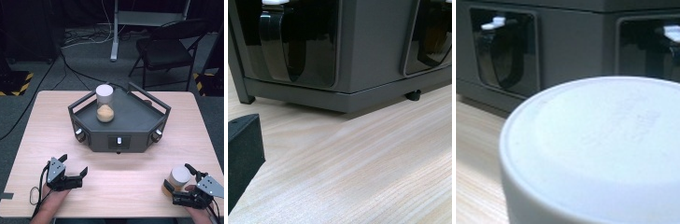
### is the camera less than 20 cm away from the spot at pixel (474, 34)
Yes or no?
no

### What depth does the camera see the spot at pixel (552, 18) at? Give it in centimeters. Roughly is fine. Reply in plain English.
Estimated at 28 cm.

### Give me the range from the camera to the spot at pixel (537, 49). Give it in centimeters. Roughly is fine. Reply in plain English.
Roughly 30 cm.

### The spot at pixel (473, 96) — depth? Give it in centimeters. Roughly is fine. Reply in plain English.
Around 41 cm.

